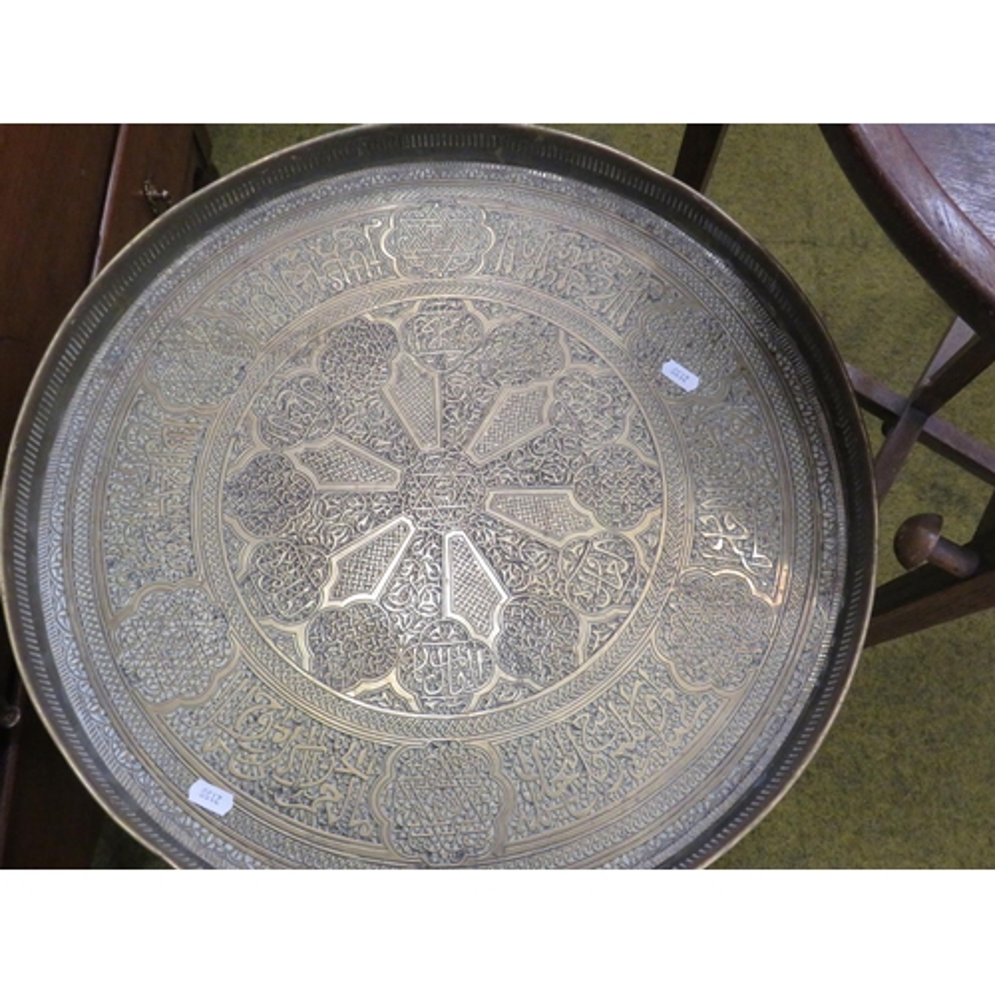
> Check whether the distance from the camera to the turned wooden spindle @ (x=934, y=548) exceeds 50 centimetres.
Yes
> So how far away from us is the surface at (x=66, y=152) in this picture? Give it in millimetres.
1170 millimetres
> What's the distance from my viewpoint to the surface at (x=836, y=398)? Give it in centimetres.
106.2 centimetres
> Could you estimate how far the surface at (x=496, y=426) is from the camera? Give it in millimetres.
1078 millimetres
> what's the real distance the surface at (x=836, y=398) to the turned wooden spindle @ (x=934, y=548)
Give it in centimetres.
13.4 centimetres
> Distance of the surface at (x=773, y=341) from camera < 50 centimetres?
No
